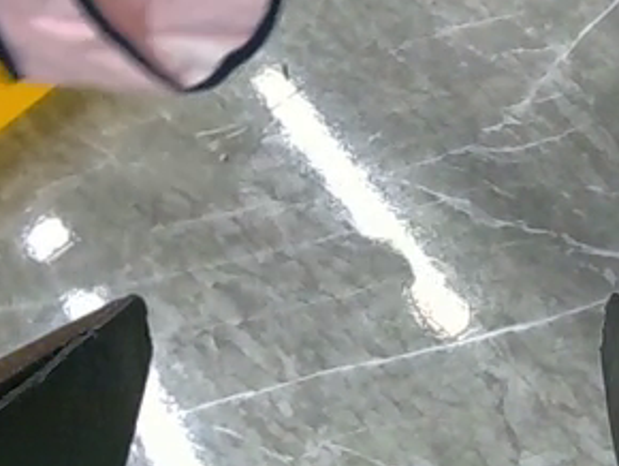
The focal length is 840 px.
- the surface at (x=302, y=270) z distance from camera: 47.3 centimetres
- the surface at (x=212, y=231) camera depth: 49.1 centimetres
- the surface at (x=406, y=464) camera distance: 43.0 centimetres
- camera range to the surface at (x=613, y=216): 44.7 centimetres
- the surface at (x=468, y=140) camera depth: 47.7 centimetres
